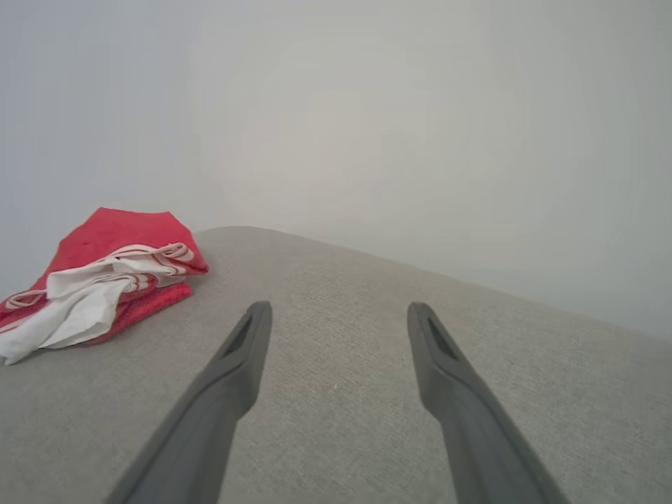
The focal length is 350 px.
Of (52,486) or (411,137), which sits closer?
(52,486)

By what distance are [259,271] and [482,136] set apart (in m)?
0.32

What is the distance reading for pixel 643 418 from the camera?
0.19m

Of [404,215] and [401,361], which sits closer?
[401,361]

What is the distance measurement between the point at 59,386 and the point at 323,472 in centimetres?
22.3

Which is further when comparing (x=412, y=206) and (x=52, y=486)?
(x=412, y=206)

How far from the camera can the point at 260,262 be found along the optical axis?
410 mm

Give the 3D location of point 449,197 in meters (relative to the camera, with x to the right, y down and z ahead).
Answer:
(0.159, -0.077, 0.488)

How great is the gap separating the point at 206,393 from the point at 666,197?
466 millimetres

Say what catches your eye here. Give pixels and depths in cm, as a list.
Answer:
- garment (97, 286): 30.2 cm

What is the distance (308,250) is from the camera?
0.42 metres

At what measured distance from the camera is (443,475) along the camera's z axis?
0.17 meters

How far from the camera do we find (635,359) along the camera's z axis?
236 mm

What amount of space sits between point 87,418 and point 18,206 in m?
0.78

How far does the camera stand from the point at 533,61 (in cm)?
36.9

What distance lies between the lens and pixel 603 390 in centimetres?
21.3

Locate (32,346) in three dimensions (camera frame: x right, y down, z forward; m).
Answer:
(-0.265, 0.082, 0.293)

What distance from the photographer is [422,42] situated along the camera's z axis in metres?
0.43
